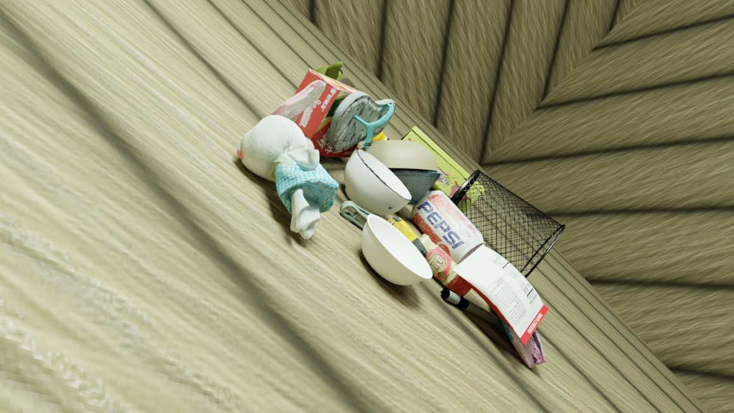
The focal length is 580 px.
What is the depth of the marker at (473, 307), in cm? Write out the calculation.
Opposite edges: (440, 292), (500, 324)
Physical size across the view ≈ 10.2 cm
Size in the image = √((500 - 440)² + (324 - 292)²) = 68 px
Depth = focal length · physical size / size in the image = 580 · 10.2 / 68 = 87.0 cm
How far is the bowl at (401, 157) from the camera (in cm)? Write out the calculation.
Opposite edges: (364, 150), (433, 154)
Physical size across the view ≈ 12.1 cm
Size in the image = √((433 - 364)² + (154 - 150)²) = 69 px
Depth = focal length · physical size / size in the image = 580 · 12.1 / 69 = 101.7 cm
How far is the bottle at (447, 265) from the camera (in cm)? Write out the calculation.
Opposite edges: (418, 238), (465, 295)
Physical size across the view ≈ 11.2 cm
Size in the image = √((465 - 418)² + (295 - 238)²) = 74 px
Depth = focal length · physical size / size in the image = 580 · 11.2 / 74 = 87.8 cm
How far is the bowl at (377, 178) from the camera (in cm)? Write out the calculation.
Opposite edges: (347, 161), (406, 205)
Physical size across the view ≈ 11.4 cm
Size in the image = √((406 - 347)² + (205 - 161)²) = 74 px
Depth = focal length · physical size / size in the image = 580 · 11.4 / 74 = 89.4 cm
